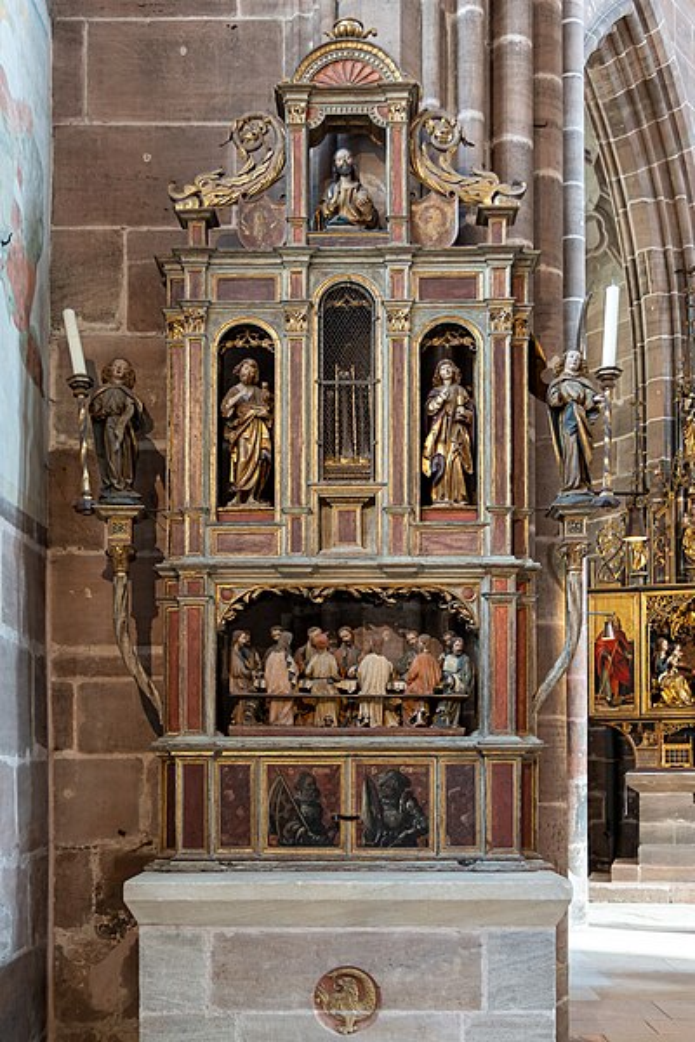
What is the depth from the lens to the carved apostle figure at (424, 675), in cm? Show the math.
Edges: (430, 637), (404, 724)
Real span across the line of sight ~ 35.4 cm
Span in the image = sqrt((430 - 404)**2 + (724 - 637)**2) = 91 px
Focal length ~ 1810 px
Distance from the camera = focal length * real span / span in the image = 1810 * 35.4 / 91 = 704.1 cm
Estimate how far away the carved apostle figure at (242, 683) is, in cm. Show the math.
Edges: (244, 630), (244, 726)
Real span across the line of sight ~ 38.0 cm
Span in the image = 726 - 630 = 96 px
Distance from the camera = focal length * real span / span in the image = 1810 * 38.0 / 96 = 716.5 cm
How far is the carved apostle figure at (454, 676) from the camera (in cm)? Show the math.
Edges: (460, 636), (449, 728)
Real span across the line of sight ~ 36.2 cm
Span in the image = sqrt((460 - 449)**2 + (728 - 636)**2) = 93 px
Distance from the camera = focal length * real span / span in the image = 1810 * 36.2 / 93 = 704.5 cm
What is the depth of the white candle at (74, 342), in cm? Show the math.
Edges: (68, 308), (80, 376)
Real span across the line of sight ~ 26.9 cm
Span in the image = sqrt((80 - 68)**2 + (376 - 308)**2) = 69 px
Distance from the camera = focal length * real span / span in the image = 1810 * 26.9 / 69 = 705.6 cm
